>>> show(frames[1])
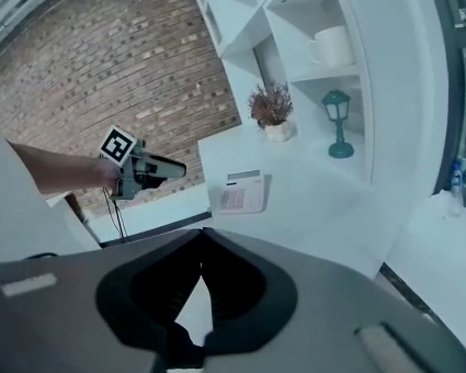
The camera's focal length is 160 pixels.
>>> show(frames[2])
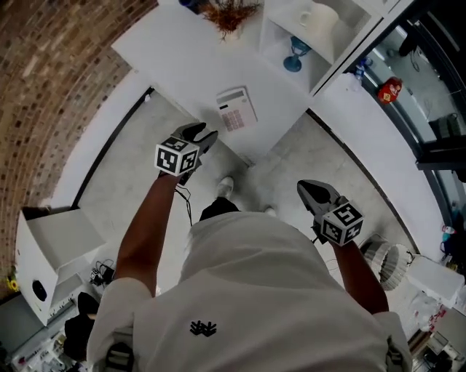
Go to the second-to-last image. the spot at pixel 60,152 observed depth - 98.5 cm.
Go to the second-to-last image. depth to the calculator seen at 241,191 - 45.9 cm.
